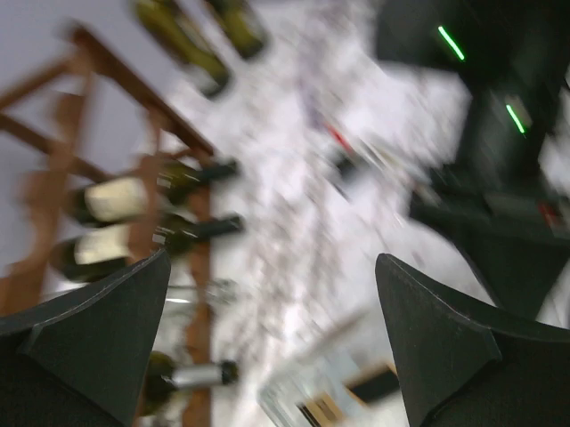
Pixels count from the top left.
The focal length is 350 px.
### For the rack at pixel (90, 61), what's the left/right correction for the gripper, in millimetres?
Close to 218 millimetres left.

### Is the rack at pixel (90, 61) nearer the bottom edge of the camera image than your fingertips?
No.

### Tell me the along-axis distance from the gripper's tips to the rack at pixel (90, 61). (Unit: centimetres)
Something like 30.9 centimetres.

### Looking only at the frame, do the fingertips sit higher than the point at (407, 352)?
Yes.

